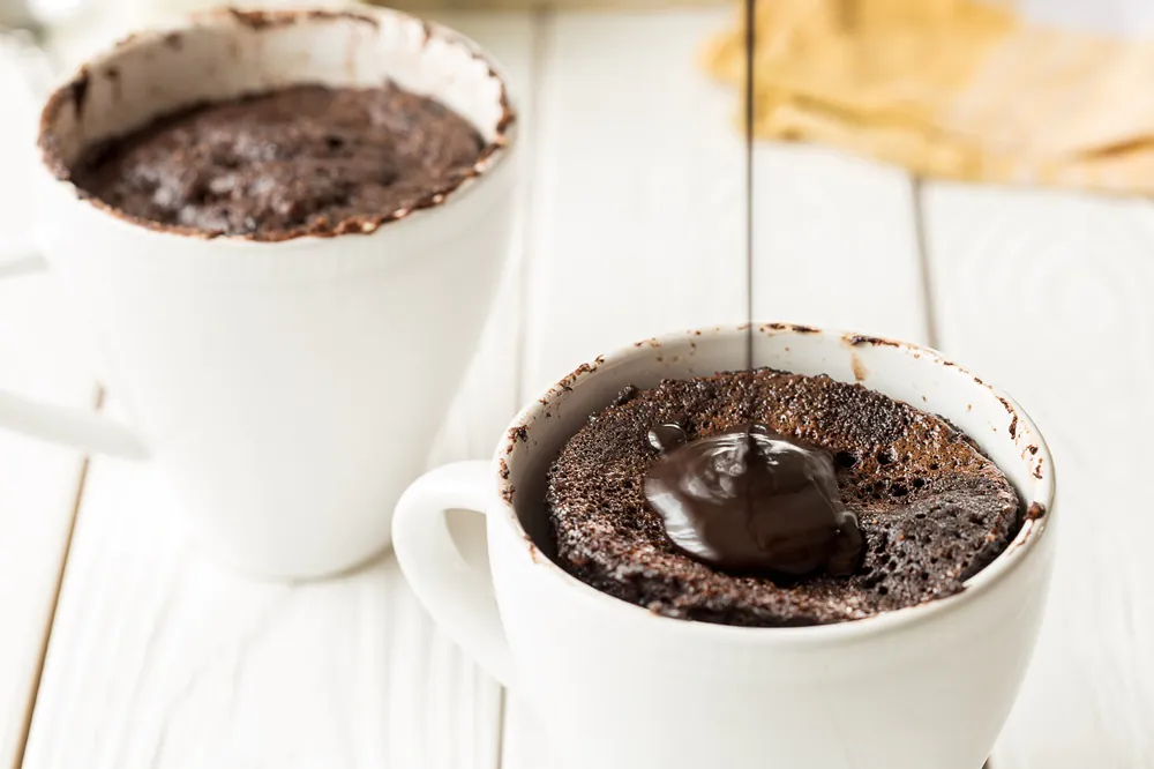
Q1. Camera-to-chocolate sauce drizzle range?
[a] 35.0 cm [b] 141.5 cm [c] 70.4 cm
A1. a

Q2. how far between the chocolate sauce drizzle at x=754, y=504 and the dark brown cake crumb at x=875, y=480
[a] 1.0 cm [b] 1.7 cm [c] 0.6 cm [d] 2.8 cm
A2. d

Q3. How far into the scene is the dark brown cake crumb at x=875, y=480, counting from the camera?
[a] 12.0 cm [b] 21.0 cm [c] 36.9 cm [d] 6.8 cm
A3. c

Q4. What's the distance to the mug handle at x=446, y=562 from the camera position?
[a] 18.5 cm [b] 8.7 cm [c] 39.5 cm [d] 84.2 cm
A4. c

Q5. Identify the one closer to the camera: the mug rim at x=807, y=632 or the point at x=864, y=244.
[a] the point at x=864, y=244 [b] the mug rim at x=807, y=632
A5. b

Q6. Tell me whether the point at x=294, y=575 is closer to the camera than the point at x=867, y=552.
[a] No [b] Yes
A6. a

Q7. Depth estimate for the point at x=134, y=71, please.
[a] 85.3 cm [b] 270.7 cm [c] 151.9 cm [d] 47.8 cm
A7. d

